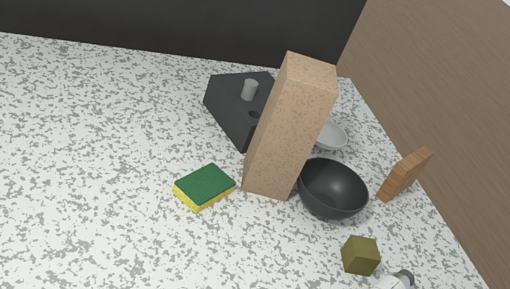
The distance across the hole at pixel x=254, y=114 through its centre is 0.025 m.
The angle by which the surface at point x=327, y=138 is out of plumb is 90°.
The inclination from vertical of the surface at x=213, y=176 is 90°.
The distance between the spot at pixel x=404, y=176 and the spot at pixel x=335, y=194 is 0.138 m.
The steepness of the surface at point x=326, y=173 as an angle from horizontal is 62°.
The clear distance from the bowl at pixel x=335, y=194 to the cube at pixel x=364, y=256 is 0.040 m.
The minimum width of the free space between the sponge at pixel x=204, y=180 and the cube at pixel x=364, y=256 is 0.215 m.
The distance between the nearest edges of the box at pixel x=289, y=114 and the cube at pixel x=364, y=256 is 0.132 m.
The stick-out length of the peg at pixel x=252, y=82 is 0.037 m.
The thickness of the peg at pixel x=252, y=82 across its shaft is 0.026 m.
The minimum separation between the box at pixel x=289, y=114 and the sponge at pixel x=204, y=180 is 0.018 m.
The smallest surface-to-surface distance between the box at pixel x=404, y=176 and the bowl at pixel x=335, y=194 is 0.068 m.
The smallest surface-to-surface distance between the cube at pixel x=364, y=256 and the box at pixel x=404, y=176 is 0.165 m.
